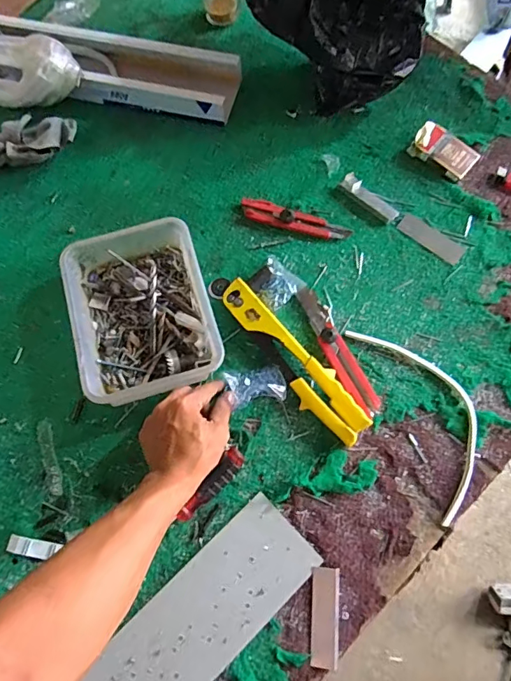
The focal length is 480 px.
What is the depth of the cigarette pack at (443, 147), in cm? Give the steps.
Opposite edges: (415, 134), (471, 168)
Real size parallel to the image plane: about 9.6 cm
Size in the image = sqrt((471 - 415)^2 + (168 - 134)^2) = 66 px
Depth = focal length * real size / size in the image = 480 * 9.6 / 66 = 69.8 cm
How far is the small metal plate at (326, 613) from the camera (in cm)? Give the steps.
Opposite edges: (325, 567), (323, 670)
Real size parallel to the image plane: about 11.0 cm
Size in the image = sqrt((325 - 323)^2 + (670 - 567)^2) = 103 px
Depth = focal length * real size / size in the image = 480 * 11.0 / 103 = 51.3 cm
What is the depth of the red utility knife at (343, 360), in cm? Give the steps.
Opposite edges: (299, 288), (374, 416)
Real size parallel to the image plane: about 18.7 cm
Size in the image = sqrt((374 - 299)^2 + (416 - 288)^2) = 148 px
Depth = focal length * real size / size in the image = 480 * 18.7 / 148 = 60.6 cm
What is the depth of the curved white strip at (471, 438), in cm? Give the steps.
Opposite edges: (349, 331), (449, 528)
Real size parallel to the image plane: about 26.8 cm
Size in the image = sqrt((449 - 349)^2 + (528 - 331)^2) = 221 px
Depth = focal length * real size / size in the image = 480 * 26.8 / 221 = 58.2 cm
